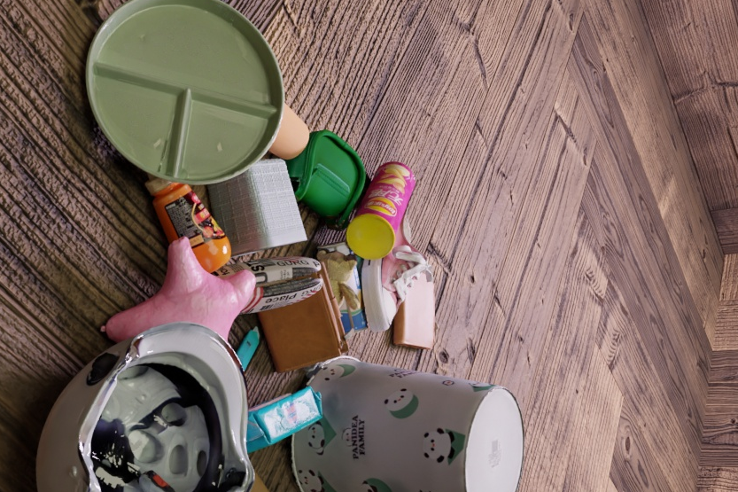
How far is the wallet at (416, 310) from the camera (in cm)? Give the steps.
Edge pixels: (423, 273), (417, 348)
Physical size across the line of sight ≈ 12.9 cm
Size in the image = √((423 - 417)² + (348 - 273)²) = 75 px
Focal length ≈ 810 px
Depth = focal length · physical size / size in the image = 810 · 12.9 / 75 = 139.3 cm
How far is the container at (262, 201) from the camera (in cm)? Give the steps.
Edge pixels: (257, 162), (280, 246)
Physical size across the line of sight ≈ 11.2 cm
Size in the image = √((280 - 257)² + (246 - 162)²) = 87 px
Depth = focal length · physical size / size in the image = 810 · 11.2 / 87 = 104.3 cm
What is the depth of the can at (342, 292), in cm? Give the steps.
Edge pixels: (331, 244), (363, 329)
Physical size across the line of sight ≈ 13.5 cm
Size in the image = √((363 - 331)² + (329 - 244)²) = 91 px
Depth = focal length · physical size / size in the image = 810 · 13.5 / 91 = 120.2 cm
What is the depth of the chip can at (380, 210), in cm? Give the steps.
Edge pixels: (406, 165), (360, 257)
Physical size across the line of sight ≈ 15.7 cm
Size in the image = √((406 - 360)² + (257 - 165)²) = 103 px
Depth = focal length · physical size / size in the image = 810 · 15.7 / 103 = 123.5 cm
